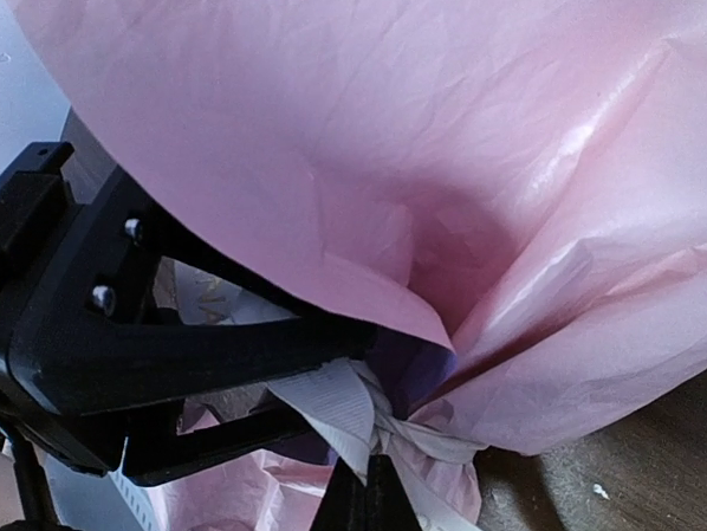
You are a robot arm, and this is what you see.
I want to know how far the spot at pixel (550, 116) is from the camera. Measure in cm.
Approximately 8.8 centimetres.
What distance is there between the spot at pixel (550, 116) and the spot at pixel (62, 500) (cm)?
Approximately 77.9 centimetres.
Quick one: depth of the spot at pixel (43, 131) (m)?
Approximately 0.497 metres.
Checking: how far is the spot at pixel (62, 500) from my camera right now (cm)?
Approximately 46.2 centimetres.
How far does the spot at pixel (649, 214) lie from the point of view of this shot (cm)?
Approximately 7.1 centimetres.
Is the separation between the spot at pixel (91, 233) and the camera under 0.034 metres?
Nope.
